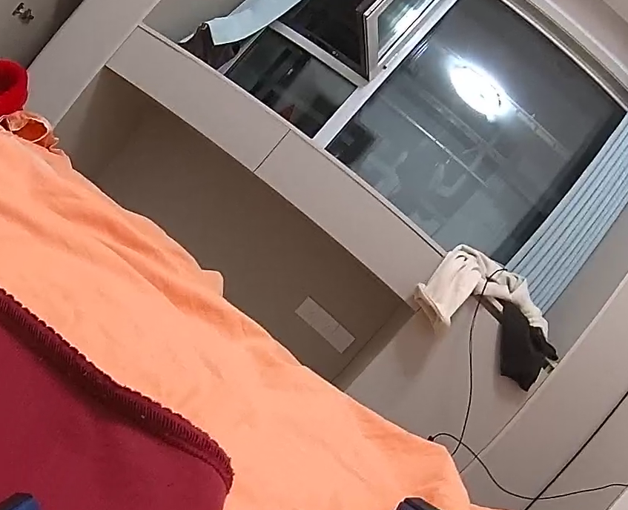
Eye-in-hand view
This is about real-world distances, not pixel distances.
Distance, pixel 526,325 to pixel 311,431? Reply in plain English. The Euclidean distance from pixel 526,325 to pixel 311,431 measures 1.46 metres.
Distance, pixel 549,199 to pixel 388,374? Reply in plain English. The Euclidean distance from pixel 549,199 to pixel 388,374 measures 1.42 metres.
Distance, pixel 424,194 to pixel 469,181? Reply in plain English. The Euclidean distance from pixel 424,194 to pixel 469,181 measures 0.24 metres.
